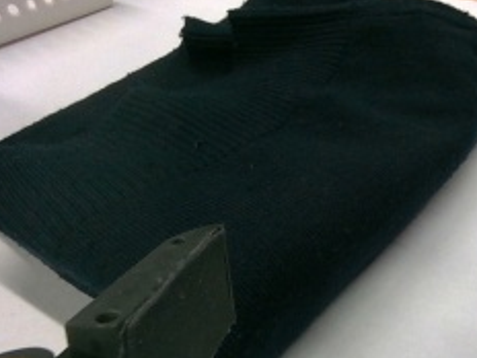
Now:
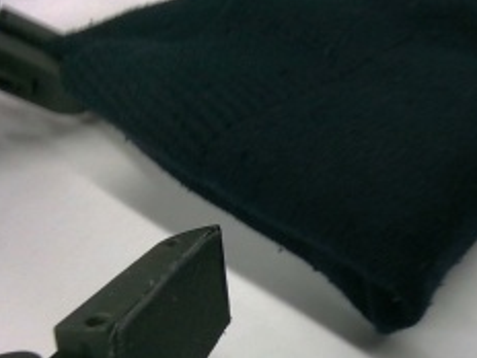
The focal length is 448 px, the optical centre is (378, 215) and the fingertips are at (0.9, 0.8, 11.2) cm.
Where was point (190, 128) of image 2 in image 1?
[50, 224]
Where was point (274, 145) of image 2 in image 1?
[121, 233]
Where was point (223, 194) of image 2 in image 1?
[77, 280]
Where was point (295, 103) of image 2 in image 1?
[152, 192]
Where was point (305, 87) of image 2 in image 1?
[168, 176]
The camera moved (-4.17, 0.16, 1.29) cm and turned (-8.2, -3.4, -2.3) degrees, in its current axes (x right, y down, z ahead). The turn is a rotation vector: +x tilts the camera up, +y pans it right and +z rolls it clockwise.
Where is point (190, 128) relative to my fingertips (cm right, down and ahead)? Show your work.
Match in image 1: (50, 224)
Lens distortion: small
Without the rotation = (50, 224) rotated by (8.2, 3.4, 2.3) degrees = (88, 148)
Shift in x = 88 - 190 = -102 px
Pixels from centre = 88 - 378 = -290 px
Depth = (focal length · move right - pixels from centre · move ahead) / shift = (448 · (-4.17) - (-290) · 1.29) / (-102) = (-1868.16 - (-374.1)) / (-102) = -1494.06 / (-102) = 14.6 cm
Right of the camera = (x - centre x) · depth / focal length = (190 - 378) · 14.6 / 448 = -6.1 cm
Down from the camera = (y - centre y) · depth / focal length = (128 - 215) · 14.6 / 448 = -2.8 cm
From the fingertips = (right, down, depth) - fingertips = (-6.1, -2.8, 14.6) - (0.9, 0.8, 11.2) = (-7.0, -3.6, 3.4) cm
If I closed now, would that point be between the fingertips? no
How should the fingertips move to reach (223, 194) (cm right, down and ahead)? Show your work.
Match in image 1: (77, 280)
Lens distortion: small
Without the rotation = (77, 280) rotated by (8.2, 3.4, 2.3) degrees = (115, 203)
Shift in x = 115 - 223 = -108 px
Pixels from centre = 115 - 378 = -263 px
Depth = (focal length · move right - pixels from centre · move ahead) / shift = (448 · (-4.17) - (-263) · 1.29) / (-108) = (-1868.16 - (-339.27)) / (-108) = -1528.89 / (-108) = 14.2 cm
Right of the camera = (x - centre x) · depth / focal length = (223 - 378) · 14.2 / 448 = -4.9 cm
Down from the camera = (y - centre y) · depth / focal length = (194 - 215) · 14.2 / 448 = -0.7 cm
From the fingertips = (right, down, depth) - fingertips = (-4.9, -0.7, 14.2) - (0.9, 0.8, 11.2) = (-5.8, -1.5, 3.0) cm
If I closed now, would that point be between the fingertips? no
